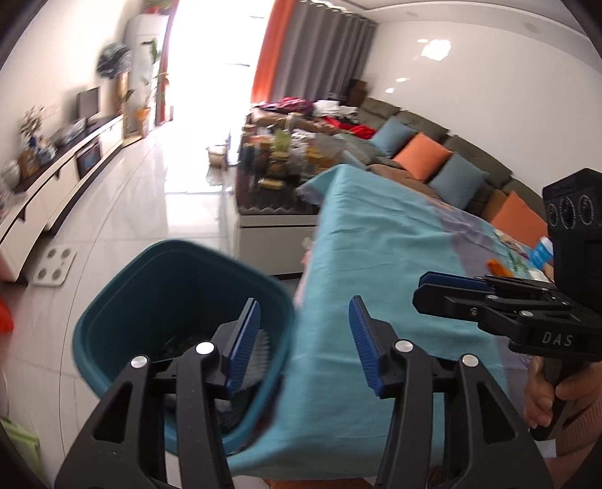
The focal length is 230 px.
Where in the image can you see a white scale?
[54, 263]

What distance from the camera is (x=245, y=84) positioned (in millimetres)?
2956

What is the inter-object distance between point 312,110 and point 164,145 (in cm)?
183.5

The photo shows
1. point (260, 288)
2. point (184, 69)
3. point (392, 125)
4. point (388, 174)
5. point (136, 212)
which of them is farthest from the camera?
point (184, 69)

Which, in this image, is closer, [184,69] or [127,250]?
[127,250]

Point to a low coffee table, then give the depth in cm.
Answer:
[271, 215], 79.2 cm

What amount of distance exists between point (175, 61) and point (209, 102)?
3.271 ft

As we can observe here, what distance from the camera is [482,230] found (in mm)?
386

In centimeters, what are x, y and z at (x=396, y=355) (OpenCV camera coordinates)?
(3.3, 3.9, 7.0)

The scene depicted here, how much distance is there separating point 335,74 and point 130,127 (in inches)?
122.36

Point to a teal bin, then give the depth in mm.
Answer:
[158, 298], 237 mm

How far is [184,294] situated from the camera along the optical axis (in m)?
0.26

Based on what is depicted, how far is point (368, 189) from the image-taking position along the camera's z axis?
34.9 cm

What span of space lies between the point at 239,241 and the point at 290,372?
72.3 cm

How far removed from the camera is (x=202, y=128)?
2.65 metres

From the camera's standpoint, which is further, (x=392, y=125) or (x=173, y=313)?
(x=392, y=125)

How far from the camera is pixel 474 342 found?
16.3 centimetres

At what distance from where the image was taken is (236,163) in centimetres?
109.5

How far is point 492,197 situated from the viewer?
1240 millimetres

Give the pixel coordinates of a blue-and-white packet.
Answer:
[540,253]

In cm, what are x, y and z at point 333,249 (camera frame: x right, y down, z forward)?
(3.1, 0.5, 21.6)
